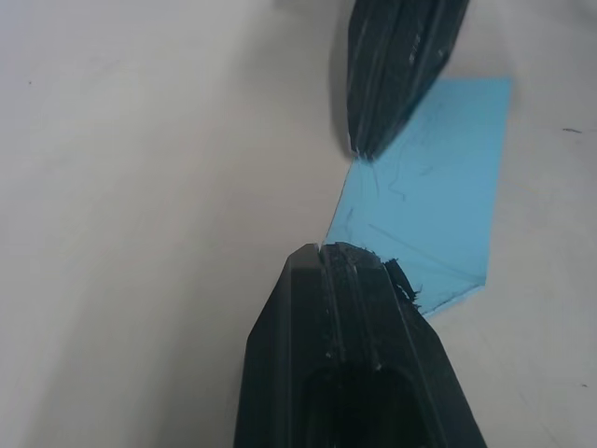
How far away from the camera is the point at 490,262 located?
93 millimetres

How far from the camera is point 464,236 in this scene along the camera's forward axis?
0.321 ft

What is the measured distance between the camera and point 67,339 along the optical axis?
0.088 m

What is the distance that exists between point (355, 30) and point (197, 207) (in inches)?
2.67

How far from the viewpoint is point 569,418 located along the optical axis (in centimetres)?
7.7

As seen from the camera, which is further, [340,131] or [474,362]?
[340,131]

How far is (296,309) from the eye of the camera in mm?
63

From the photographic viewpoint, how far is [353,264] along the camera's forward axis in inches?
2.85

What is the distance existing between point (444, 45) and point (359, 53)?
0.074 feet

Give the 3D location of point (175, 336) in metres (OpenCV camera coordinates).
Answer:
(-0.029, 0.027, 0.087)

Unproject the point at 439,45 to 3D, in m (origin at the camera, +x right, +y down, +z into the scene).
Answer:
(0.036, -0.046, 0.093)

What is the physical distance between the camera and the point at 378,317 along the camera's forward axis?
62 millimetres

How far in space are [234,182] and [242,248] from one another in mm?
22

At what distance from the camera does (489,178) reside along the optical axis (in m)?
0.105

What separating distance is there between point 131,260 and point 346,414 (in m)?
0.069

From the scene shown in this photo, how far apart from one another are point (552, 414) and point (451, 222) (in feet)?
0.159

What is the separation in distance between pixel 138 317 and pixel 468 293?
8.1 centimetres

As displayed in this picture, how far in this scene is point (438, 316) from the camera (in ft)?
0.285

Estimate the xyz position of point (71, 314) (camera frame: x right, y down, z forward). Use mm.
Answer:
(-57, 23, 91)
